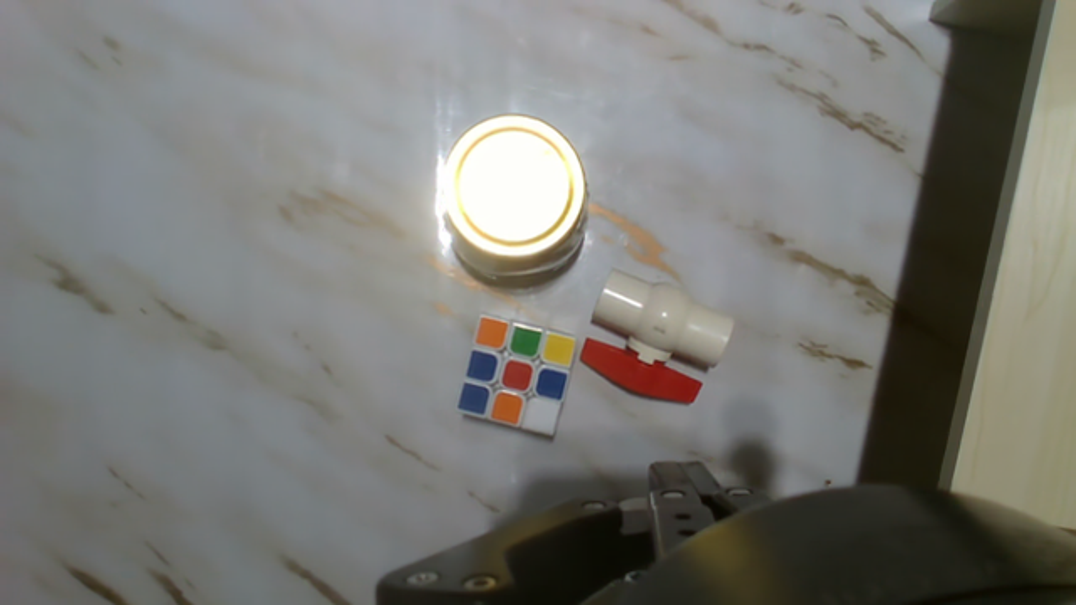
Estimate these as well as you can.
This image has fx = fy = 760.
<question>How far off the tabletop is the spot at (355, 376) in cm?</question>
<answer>about 0.0 cm</answer>
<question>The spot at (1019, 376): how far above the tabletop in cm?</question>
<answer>about 13.1 cm</answer>
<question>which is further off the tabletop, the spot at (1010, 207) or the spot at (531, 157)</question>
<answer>the spot at (1010, 207)</answer>
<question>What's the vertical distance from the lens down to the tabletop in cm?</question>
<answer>about 45.9 cm</answer>
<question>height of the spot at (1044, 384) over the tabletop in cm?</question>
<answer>about 13.1 cm</answer>
